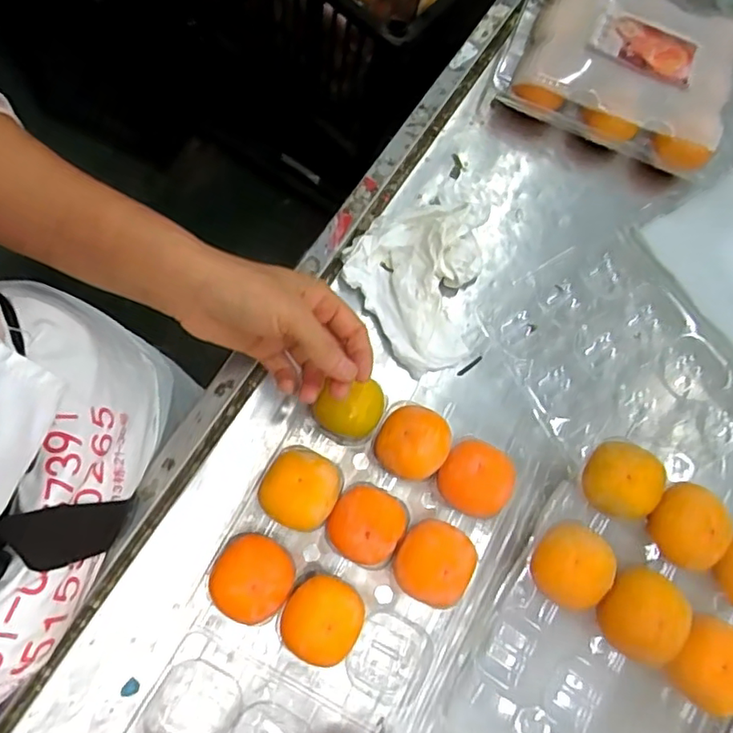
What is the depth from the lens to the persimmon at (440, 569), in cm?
40.6
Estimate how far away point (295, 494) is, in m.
0.389
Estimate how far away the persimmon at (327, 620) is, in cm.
39.1
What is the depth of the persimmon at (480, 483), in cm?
42.5
